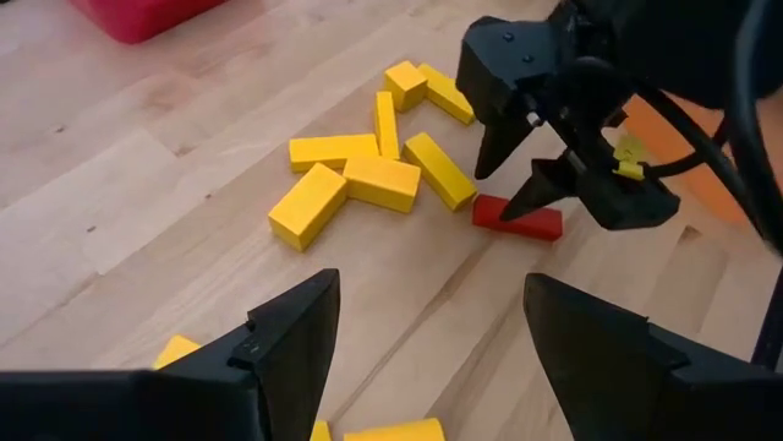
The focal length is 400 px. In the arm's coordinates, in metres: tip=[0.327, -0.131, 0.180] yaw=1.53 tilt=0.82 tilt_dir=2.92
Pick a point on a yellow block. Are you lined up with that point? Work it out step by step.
Yellow block: pixel (300, 214)
Where the gripper would land if lowered straight down: (360, 369)
Gap right in the picture ≈ -0.051 m
Gap up in the picture ≈ 0.104 m
Picture right, in the arm's axes = (cos(yaw), sin(yaw)) = (cos(1.53), sin(1.53)) = (0.041, 0.999)
Picture up, in the arm's axes = (-sin(yaw), cos(yaw)) = (-0.999, 0.041)
Move = gap right × picture right + gap up × picture up = -0.051 × (0.041, 0.999) + 0.104 × (-0.999, 0.041) = (-0.106, -0.047) m
New position = tip + move = (0.327, -0.131) + (-0.106, -0.047) = (0.221, -0.178) m
Distance to move = √((-0.106)² + (-0.047)²) = 0.116 m
Lined up (within 0.02 m)? 0.116 ≥ 0.02, so no
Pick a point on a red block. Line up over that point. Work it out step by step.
Red block: pixel (540, 226)
Where the gripper would land if lowered straight down: (360, 369)
Gap right in the picture ≈ 0.146 m
Gap up in the picture ≈ 0.115 m
Picture right, in the arm's axes = (cos(yaw), sin(yaw)) = (cos(1.53), sin(1.53)) = (0.041, 0.999)
Picture up, in the arm's axes = (-sin(yaw), cos(yaw)) = (-0.999, 0.041)
Move = gap right × picture right + gap up × picture up = 0.146 × (0.041, 0.999) + 0.115 × (-0.999, 0.041) = (-0.109, 0.151) m
New position = tip + move = (0.327, -0.131) + (-0.109, 0.151) = (0.218, 0.020) m
Distance to move = √((-0.109)² + 0.151²) = 0.186 m
Lined up before moving (within 0.02 m)? 0.186 ≥ 0.02, so no
